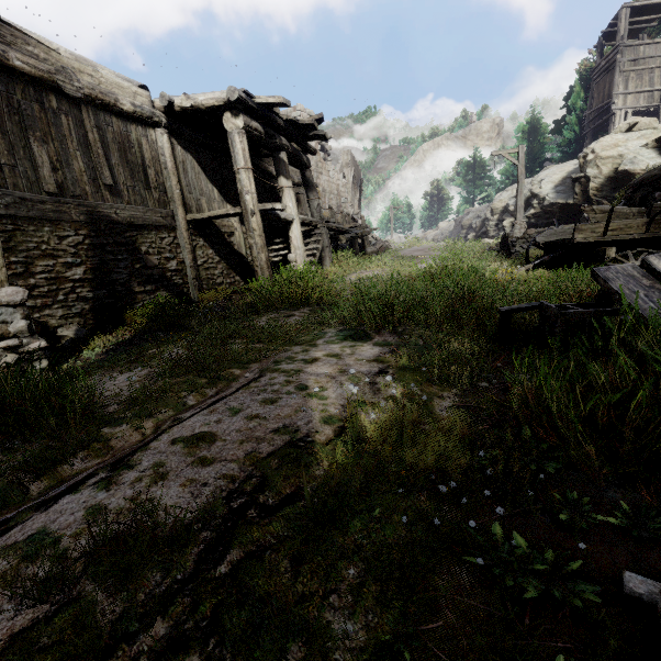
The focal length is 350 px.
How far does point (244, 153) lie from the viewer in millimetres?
8415

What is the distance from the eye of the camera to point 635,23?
22950 mm

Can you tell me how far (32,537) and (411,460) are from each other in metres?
1.98

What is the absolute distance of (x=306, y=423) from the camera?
253 cm

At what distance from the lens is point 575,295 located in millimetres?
4792

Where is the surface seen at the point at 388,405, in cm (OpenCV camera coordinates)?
(44, 57, 269)

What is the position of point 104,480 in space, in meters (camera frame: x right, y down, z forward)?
(-1.39, 0.93, 2.17)

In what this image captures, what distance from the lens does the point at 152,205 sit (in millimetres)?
8482

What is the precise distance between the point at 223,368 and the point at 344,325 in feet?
6.88

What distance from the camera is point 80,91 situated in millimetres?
6930

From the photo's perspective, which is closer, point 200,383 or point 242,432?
point 242,432

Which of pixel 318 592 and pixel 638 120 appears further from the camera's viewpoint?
pixel 638 120

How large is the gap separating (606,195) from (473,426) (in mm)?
21081

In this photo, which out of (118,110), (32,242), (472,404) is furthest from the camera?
(118,110)

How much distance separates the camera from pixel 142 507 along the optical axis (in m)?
1.73

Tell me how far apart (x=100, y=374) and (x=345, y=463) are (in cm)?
343

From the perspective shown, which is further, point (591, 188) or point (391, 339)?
point (591, 188)

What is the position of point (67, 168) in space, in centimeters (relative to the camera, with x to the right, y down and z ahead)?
(-497, -306, 657)

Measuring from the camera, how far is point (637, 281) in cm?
330

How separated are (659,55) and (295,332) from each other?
103 feet

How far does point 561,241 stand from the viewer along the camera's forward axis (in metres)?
7.82

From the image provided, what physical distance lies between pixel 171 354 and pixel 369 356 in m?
2.61

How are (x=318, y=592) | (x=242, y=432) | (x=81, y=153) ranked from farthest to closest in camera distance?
(x=81, y=153) → (x=242, y=432) → (x=318, y=592)
